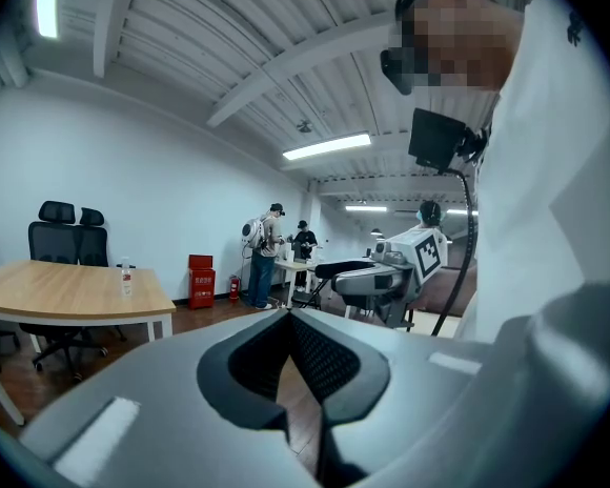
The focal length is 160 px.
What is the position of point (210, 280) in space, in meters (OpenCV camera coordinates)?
(-0.987, 0.394, 1.504)

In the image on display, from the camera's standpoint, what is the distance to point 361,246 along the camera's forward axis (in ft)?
14.96

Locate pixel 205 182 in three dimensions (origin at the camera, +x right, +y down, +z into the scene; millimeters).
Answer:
(-1074, -664, 1466)

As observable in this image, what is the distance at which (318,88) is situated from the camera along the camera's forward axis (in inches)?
41.14

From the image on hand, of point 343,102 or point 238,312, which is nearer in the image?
point 343,102

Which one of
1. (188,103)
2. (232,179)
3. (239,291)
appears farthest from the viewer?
(239,291)

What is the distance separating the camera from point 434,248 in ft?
0.61

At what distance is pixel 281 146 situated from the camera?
207.3cm

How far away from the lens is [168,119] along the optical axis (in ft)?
3.13

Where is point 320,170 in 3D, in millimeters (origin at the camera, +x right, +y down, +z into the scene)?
(309, -1427, 2920)

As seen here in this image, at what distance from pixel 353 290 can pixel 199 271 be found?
5.497 ft

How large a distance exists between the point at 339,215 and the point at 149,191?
14.269 ft

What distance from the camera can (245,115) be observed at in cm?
139.8

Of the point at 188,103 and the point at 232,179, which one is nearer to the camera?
the point at 188,103

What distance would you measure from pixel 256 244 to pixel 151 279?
1.12 meters

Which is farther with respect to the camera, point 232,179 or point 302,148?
point 232,179

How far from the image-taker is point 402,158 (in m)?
2.06

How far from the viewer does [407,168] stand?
232.1 cm

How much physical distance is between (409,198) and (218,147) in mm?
4423

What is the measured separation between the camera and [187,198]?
1330 mm

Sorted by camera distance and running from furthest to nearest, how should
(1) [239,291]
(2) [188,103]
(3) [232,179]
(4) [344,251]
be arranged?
(4) [344,251]
(1) [239,291]
(3) [232,179]
(2) [188,103]

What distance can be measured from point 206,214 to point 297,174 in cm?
194.4

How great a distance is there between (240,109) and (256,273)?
6.158 feet
